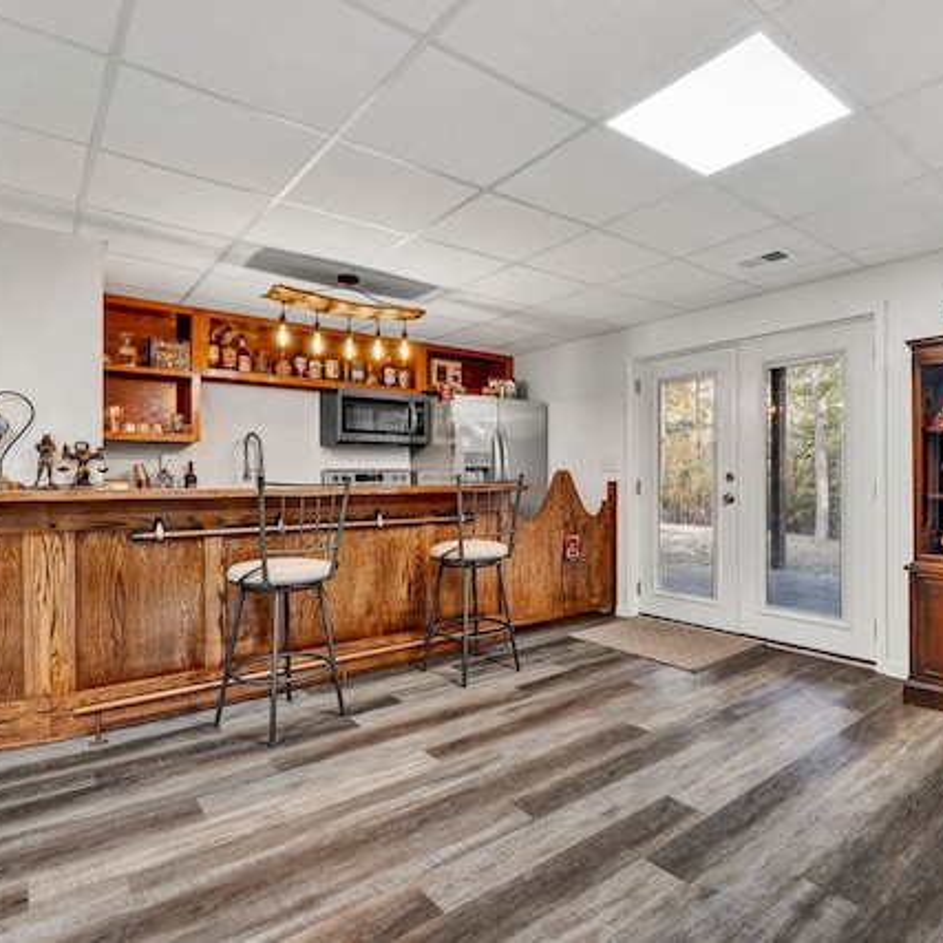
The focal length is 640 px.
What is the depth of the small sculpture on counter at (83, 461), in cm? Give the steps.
Opposite edges: (83, 441), (83, 487)
True size: about 24.2 cm
Size in pixels = 487 - 441 = 46 px
Depth = focal length * true size / size in pixels = 640 * 24.2 / 46 = 336.7 cm
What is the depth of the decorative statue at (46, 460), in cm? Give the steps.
Opposite edges: (46, 433), (44, 488)
True size: about 28.2 cm
Size in pixels = sqrt((46 - 44)^2 + (488 - 433)^2) = 55 px
Depth = focal length * true size / size in pixels = 640 * 28.2 / 55 = 328.1 cm
